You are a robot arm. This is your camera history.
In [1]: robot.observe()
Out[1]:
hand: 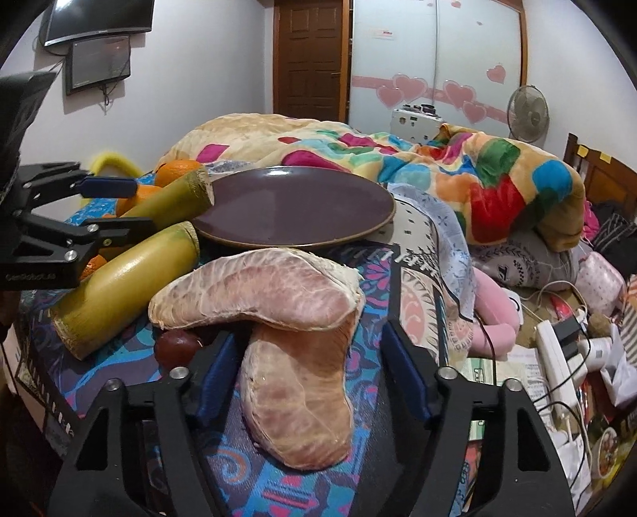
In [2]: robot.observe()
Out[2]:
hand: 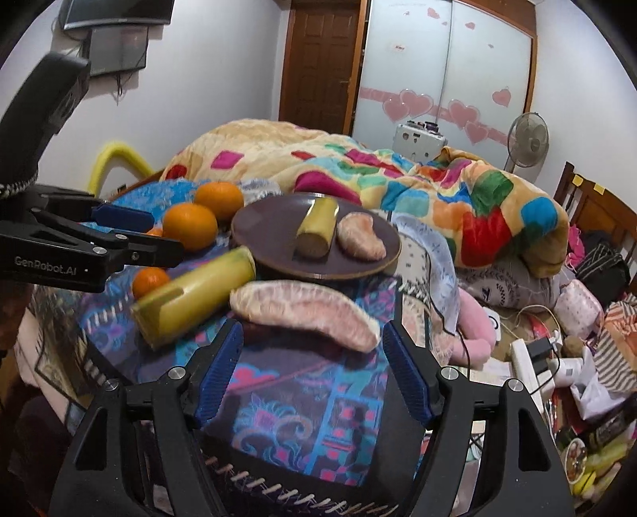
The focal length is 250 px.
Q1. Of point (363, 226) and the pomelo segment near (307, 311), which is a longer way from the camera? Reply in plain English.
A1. As for point (363, 226) and the pomelo segment near (307, 311), the farther away is point (363, 226).

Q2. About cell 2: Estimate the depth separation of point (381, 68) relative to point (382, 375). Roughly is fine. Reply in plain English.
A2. The camera's distance to point (381, 68) is greater than its distance to point (382, 375) by 1317 mm.

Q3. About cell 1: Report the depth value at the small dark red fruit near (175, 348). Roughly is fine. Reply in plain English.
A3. In camera coordinates, the small dark red fruit near (175, 348) has a depth of 94 mm.

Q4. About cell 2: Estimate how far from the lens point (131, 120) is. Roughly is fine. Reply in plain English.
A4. The distance from the camera to point (131, 120) is 942 mm.

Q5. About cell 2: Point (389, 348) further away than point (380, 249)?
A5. No

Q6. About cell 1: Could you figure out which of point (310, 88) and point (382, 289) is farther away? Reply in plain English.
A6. Of point (310, 88) and point (382, 289), the more distant from the viewpoint is point (310, 88).

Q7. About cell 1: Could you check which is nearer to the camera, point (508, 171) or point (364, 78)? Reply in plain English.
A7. In the comparison between point (508, 171) and point (364, 78), the closer to the camera is point (508, 171).

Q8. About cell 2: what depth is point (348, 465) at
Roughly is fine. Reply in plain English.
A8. The depth of point (348, 465) is 104 mm.

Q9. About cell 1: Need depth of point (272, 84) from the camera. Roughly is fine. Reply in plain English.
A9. The photo places point (272, 84) at a depth of 2226 mm.

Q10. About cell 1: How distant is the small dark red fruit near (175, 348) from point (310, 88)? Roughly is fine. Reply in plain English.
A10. The direct distance between point (310, 88) and the small dark red fruit near (175, 348) works out to 2831 mm.

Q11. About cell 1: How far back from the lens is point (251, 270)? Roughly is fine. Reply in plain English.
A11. From the lens, point (251, 270) is about 110 mm away.

